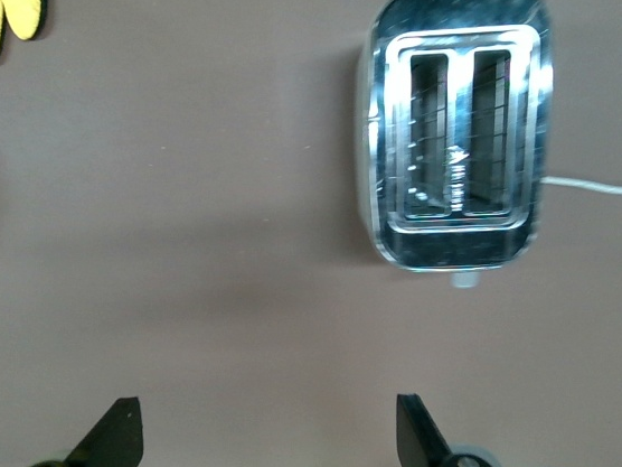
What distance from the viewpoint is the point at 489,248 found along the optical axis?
0.40m

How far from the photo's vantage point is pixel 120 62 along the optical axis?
0.55m

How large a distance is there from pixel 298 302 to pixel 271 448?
241mm

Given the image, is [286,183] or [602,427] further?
[602,427]

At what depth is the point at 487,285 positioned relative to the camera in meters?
0.59

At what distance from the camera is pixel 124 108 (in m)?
0.56

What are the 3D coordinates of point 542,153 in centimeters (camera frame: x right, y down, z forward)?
(20.2, -6.9, 38.4)

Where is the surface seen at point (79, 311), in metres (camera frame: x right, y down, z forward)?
(-0.338, 0.114, 0.616)

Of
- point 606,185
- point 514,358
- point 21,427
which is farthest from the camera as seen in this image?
point 21,427

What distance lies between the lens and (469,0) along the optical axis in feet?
1.17

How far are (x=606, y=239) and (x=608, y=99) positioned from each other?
0.577 ft

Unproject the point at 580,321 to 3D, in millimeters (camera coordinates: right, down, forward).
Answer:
(368, 121, 595)

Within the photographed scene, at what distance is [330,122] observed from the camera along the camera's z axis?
0.56 metres

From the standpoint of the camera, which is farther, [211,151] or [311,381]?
[311,381]

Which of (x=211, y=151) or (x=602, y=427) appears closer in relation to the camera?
(x=211, y=151)

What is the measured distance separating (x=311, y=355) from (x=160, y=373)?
8.98 inches

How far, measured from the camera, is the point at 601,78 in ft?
1.76

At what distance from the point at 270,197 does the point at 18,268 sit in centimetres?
38.1

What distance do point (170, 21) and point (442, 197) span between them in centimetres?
39.9

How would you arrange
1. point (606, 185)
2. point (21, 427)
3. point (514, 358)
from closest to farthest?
point (606, 185)
point (514, 358)
point (21, 427)

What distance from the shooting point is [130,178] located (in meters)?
0.58

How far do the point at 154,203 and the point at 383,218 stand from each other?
33.6cm

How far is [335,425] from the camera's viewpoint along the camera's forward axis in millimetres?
639
